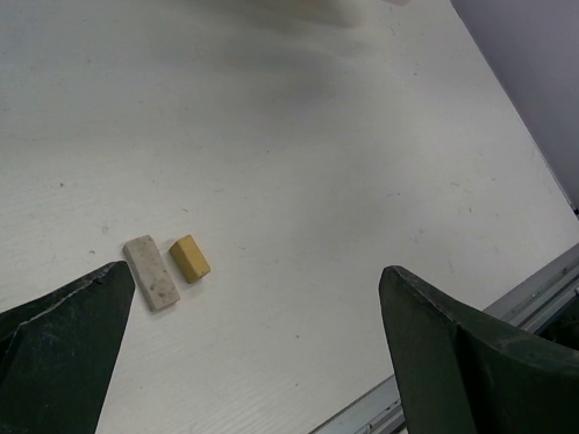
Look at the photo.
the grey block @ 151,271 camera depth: 326 mm.
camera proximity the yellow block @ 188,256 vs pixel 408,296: Pixel 408,296.
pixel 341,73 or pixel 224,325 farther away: Pixel 341,73.
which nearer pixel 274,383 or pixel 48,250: Pixel 48,250.
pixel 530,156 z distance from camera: 691 mm.
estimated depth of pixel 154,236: 348 mm.
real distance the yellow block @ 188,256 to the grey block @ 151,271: 29 mm.
